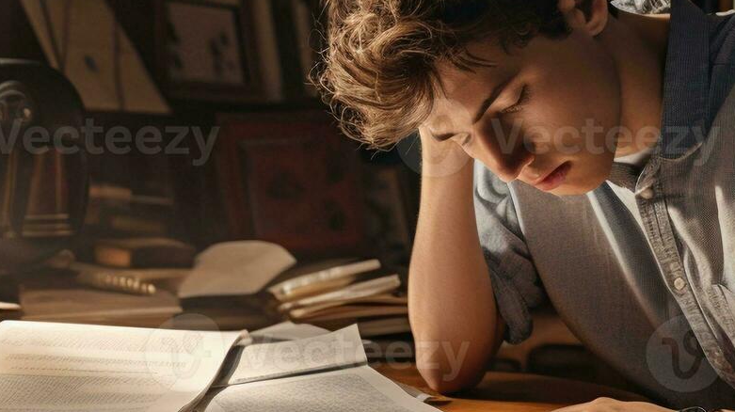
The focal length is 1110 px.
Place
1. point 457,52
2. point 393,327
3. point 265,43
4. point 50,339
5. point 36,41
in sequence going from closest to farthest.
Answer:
point 457,52
point 50,339
point 393,327
point 36,41
point 265,43

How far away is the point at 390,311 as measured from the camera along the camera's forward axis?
1523 millimetres

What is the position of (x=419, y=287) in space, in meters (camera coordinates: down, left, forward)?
(0.10, -0.06, 1.38)

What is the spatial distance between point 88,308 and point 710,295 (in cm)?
83

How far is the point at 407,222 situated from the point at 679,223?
1437mm

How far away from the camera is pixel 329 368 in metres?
1.21

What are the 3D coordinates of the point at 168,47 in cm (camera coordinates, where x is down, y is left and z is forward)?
(-35, 44, 244)

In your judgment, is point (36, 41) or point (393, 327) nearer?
point (393, 327)

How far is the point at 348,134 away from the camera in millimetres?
1346

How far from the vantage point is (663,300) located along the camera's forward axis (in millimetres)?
1351

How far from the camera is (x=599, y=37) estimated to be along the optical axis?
1.15 metres

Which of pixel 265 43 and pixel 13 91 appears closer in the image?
pixel 13 91

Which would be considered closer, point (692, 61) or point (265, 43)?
point (692, 61)

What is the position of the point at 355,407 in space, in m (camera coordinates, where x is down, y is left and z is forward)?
(0.19, 0.01, 1.06)

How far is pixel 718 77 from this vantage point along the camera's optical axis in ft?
3.67

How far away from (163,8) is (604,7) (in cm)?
149

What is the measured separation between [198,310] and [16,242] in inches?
10.7

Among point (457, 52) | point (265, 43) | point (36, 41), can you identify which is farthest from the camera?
point (265, 43)

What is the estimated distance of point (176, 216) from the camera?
2.49 meters

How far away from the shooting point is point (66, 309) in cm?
153

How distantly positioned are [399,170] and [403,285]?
3.00ft

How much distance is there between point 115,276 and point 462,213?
59cm

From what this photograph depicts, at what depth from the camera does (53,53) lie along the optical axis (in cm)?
212
